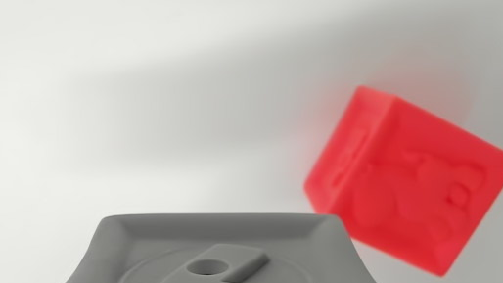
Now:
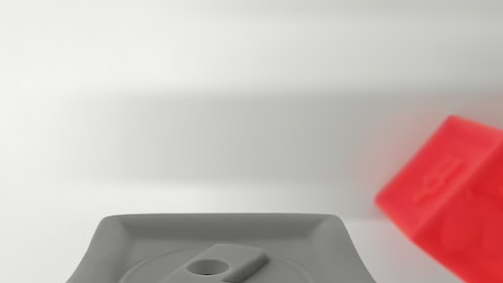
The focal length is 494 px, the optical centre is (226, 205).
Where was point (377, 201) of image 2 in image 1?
[305, 187]
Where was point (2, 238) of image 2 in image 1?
out of view
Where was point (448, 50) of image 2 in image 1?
[341, 21]
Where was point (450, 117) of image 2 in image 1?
[358, 89]
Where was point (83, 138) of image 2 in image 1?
[2, 183]
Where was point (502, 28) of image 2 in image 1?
out of view
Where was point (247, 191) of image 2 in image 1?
[175, 203]
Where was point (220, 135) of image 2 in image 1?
[134, 153]
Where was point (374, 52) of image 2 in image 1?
[265, 39]
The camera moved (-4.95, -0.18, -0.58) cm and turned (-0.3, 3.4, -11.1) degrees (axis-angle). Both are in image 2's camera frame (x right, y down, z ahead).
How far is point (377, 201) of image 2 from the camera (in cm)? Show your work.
In image 1: (305, 187)
Lens distortion: small
Corrected for the turn = (305, 187) rotated by (0.3, -3.4, 11.1) degrees = (278, 197)
Parallax in x = 278 - 377 = -99 px
Pixels from centre = 278 - 226 = 52 px
Depth = (focal length · move right - pixels from centre · move ahead) / parallax = (494 · (-4.95) - 52 · (-0.58)) / (-99) = (-2445.3 - (-30.16)) / (-99) = -2415.14 / (-99) = 24.4 cm
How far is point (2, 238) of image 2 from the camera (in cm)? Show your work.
In image 1: out of view, so can't triangulate
Depth by eye ≈ 25.7 cm
